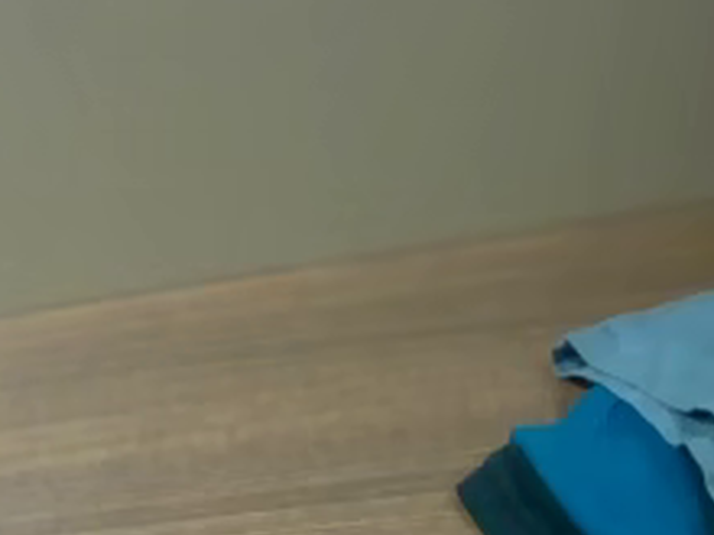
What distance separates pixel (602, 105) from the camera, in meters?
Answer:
0.588 meters
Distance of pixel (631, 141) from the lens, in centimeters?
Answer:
59.8 centimeters
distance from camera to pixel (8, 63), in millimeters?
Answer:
562 millimeters
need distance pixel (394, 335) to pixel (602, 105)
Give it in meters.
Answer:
0.176 meters
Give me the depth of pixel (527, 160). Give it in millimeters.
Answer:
600 millimeters
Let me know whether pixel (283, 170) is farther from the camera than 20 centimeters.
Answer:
Yes
